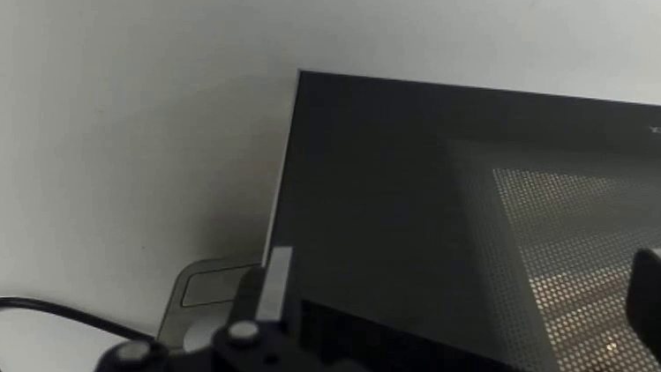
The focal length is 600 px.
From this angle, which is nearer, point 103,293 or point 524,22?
point 524,22

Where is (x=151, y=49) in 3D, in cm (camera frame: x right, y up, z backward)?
(-8.9, 6.8, -30.3)

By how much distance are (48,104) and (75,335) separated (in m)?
0.18

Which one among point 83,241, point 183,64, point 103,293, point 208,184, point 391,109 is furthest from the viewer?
point 103,293

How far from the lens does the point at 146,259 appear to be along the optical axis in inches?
14.99

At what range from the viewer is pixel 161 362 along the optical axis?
10.6cm

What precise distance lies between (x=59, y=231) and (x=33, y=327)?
0.09m

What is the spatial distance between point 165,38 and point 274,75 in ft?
0.18

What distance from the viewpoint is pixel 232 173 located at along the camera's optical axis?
342mm

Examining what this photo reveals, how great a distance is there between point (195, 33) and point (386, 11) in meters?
0.09

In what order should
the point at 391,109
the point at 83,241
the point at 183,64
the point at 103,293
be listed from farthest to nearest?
1. the point at 103,293
2. the point at 83,241
3. the point at 183,64
4. the point at 391,109

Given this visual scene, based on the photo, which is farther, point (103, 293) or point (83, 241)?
point (103, 293)

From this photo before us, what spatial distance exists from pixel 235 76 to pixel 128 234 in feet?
0.42

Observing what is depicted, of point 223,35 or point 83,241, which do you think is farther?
point 83,241

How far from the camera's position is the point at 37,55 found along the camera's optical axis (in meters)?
0.31

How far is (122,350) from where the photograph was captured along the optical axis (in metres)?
0.11

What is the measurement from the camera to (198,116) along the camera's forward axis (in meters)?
0.32

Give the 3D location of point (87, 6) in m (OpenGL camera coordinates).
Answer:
(-0.116, 0.086, -0.292)

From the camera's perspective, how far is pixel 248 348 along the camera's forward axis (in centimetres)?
10.9

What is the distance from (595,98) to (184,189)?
0.751 feet

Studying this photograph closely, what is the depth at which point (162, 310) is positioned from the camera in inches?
15.98

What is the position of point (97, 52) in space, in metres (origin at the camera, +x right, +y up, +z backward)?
(-0.116, 0.067, -0.305)

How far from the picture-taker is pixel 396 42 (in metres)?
0.30
